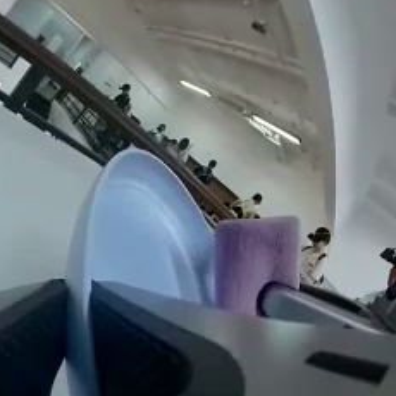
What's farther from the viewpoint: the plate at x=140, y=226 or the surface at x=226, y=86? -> surface at x=226, y=86
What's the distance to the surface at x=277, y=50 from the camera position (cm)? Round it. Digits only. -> 446
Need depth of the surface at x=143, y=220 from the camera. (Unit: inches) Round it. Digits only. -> 8
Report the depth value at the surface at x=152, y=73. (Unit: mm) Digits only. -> 6910
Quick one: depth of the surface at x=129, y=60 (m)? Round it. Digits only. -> 6.45
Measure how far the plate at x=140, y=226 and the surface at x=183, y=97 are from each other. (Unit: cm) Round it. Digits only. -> 722
